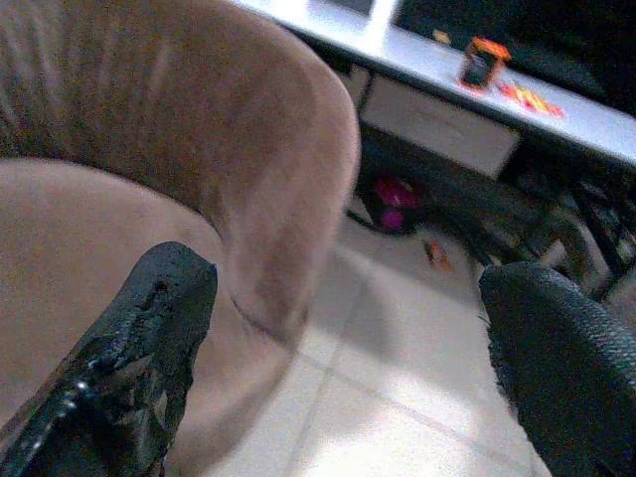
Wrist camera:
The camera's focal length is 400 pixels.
the surface at (239, 43) depth from viewpoint: 70.2 centimetres.
the surface at (35, 97) depth from viewpoint: 72.2 centimetres.
the surface at (18, 319) depth from viewpoint: 48.2 centimetres.
